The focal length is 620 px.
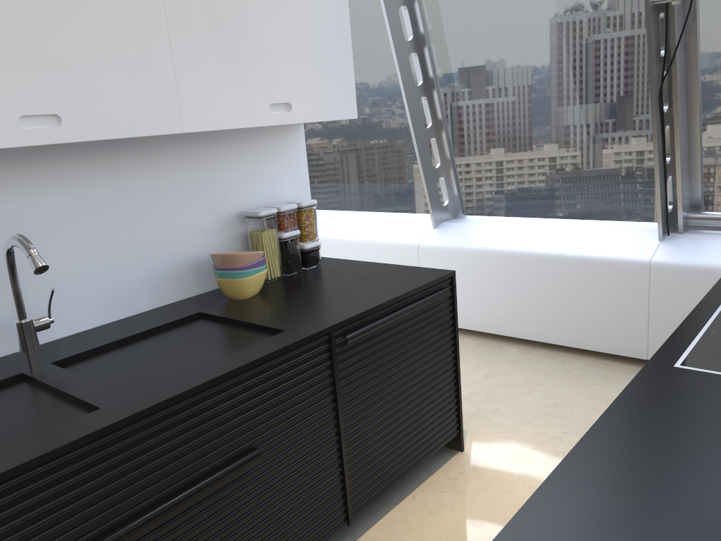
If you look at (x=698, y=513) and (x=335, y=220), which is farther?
(x=335, y=220)

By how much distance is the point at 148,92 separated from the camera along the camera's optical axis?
2.02 metres

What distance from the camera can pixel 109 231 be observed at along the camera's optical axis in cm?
232

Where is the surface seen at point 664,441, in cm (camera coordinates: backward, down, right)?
(-122, 33, 60)

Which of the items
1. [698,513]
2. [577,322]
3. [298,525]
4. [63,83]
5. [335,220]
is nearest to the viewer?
[698,513]

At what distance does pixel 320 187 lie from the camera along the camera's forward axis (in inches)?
217

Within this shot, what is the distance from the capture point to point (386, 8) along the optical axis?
387 centimetres

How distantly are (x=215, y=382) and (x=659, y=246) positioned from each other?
2.78m

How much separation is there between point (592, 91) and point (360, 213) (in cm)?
222

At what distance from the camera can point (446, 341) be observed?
2688 mm

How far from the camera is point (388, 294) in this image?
2.39 m

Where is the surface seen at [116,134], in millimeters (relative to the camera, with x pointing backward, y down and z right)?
(-1946, -422, -760)

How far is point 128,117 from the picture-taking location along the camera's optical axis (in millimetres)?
1971

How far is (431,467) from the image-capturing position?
2759 millimetres

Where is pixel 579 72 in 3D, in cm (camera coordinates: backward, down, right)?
(-366, -116, 129)

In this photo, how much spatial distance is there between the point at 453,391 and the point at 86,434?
169 centimetres

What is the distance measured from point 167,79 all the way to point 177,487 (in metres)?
1.28

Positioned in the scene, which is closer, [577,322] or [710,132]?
[710,132]

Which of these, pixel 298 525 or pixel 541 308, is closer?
pixel 298 525

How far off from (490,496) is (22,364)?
1.79 m

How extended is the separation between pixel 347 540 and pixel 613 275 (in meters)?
2.17

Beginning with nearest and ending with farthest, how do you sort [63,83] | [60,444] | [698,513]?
[698,513], [60,444], [63,83]

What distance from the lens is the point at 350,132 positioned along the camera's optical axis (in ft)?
16.3
